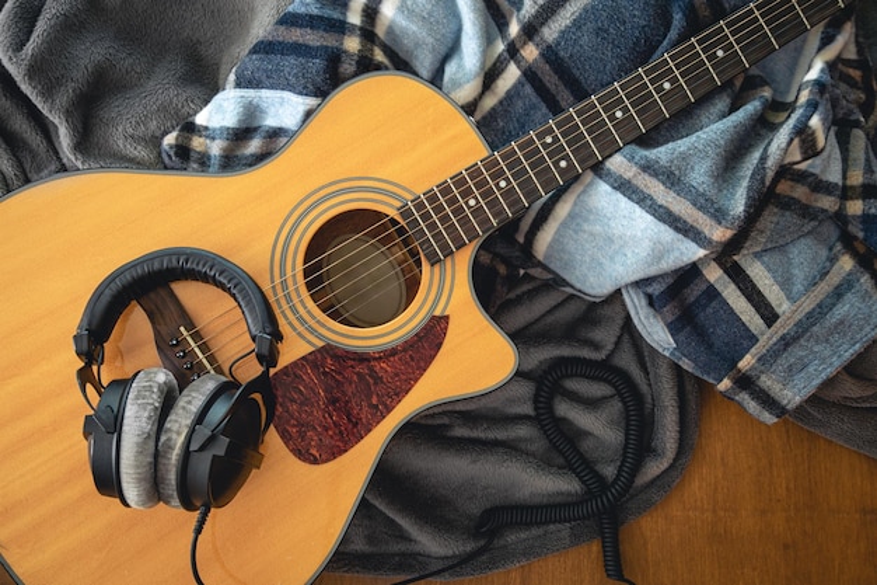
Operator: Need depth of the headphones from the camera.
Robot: 755 mm
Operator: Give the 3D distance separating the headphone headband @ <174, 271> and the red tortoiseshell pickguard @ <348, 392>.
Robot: 172 mm
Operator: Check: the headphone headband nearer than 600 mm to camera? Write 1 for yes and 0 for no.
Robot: 0
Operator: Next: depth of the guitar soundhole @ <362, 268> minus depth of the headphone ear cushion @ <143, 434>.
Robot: 151 mm
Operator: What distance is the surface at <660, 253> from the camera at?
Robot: 913 mm
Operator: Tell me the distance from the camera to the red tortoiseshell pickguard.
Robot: 844 mm
